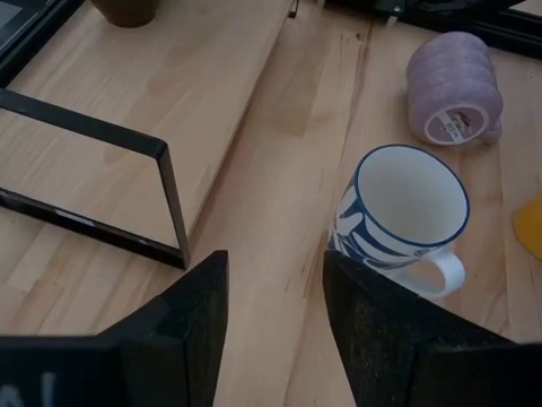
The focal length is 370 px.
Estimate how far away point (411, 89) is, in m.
0.420
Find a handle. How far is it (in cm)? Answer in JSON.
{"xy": [443, 258], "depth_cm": 25.0}
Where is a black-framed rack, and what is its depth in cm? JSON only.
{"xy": [26, 106], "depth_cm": 17.9}
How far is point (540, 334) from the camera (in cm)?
33.3
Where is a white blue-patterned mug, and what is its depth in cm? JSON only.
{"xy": [402, 215], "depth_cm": 25.5}
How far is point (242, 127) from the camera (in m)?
0.417
